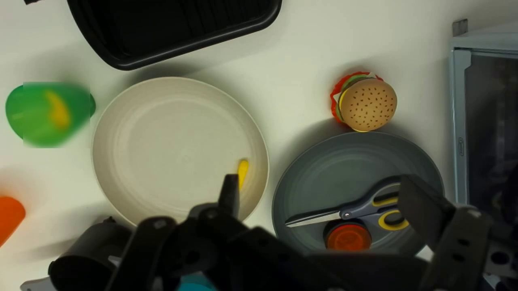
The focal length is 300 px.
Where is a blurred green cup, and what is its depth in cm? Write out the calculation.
Position in the image: (35, 114)
Edges: (50, 82), (50, 147)
Size in pixels = 147 − 82 = 65 px
True size ≈ 8.0 cm
Distance from the camera = focal length × true size ÷ size in pixels = 300 × 8.0 ÷ 65 = 36.9 cm
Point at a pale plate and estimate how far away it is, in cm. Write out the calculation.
Position in the image: (178, 141)
Edges: (92, 153), (265, 146)
Size in pixels = √((265 − 92)² + (153 − 146)²) = 173 px
True size ≈ 25.1 cm
Distance from the camera = focal length × true size ÷ size in pixels = 300 × 25.1 ÷ 173 = 43.5 cm
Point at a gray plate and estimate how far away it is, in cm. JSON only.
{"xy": [332, 177], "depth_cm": 45.0}
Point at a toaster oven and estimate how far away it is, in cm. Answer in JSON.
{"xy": [485, 121], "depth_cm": 37.0}
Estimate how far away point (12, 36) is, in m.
0.40
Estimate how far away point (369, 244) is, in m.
0.47
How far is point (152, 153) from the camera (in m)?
0.44
